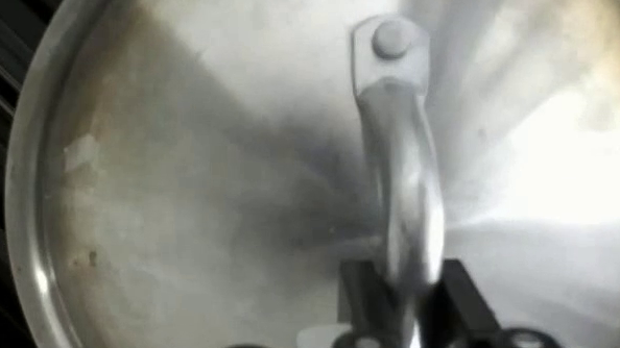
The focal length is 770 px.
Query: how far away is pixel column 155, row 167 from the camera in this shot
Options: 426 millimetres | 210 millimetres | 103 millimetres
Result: 210 millimetres
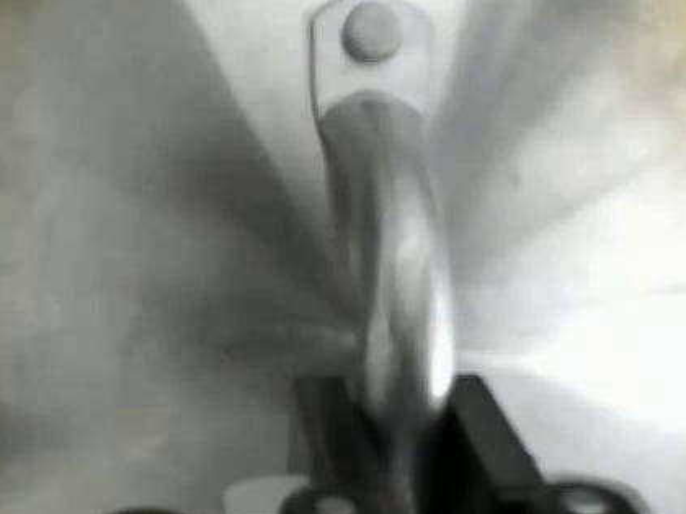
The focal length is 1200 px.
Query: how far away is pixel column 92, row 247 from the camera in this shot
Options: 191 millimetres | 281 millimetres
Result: 191 millimetres
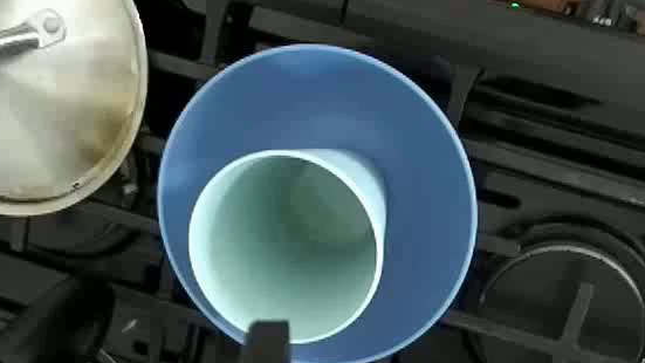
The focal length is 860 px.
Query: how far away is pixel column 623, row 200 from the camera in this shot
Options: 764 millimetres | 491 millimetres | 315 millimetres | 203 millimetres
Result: 491 millimetres
